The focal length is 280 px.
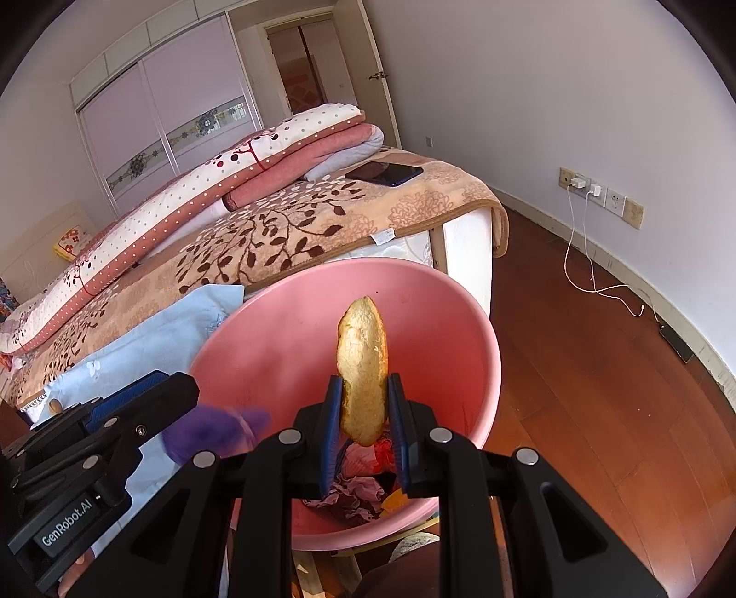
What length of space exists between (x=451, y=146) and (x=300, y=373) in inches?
74.07

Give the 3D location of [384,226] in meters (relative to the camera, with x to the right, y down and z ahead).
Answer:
(0.027, -0.124, 0.394)

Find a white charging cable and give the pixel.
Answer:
[594,276]

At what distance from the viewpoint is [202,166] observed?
19.07 inches

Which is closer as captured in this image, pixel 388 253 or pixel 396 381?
pixel 396 381

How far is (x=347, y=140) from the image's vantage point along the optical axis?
0.540m

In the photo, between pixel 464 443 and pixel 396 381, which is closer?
pixel 464 443

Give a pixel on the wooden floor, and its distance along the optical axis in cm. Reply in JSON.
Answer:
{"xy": [575, 391], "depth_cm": 55.8}

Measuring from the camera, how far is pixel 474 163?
4.817ft

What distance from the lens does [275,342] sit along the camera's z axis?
0.877 feet

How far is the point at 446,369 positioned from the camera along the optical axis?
0.757 ft

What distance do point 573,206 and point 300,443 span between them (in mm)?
1276

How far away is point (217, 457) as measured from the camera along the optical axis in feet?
0.213

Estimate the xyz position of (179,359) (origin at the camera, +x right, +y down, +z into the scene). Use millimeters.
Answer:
(-206, 52, 263)

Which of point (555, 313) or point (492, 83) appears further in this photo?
point (492, 83)

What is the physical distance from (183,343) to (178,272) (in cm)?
21.7

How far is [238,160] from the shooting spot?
0.483m

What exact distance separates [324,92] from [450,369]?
358.7cm

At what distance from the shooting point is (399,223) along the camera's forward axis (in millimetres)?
398
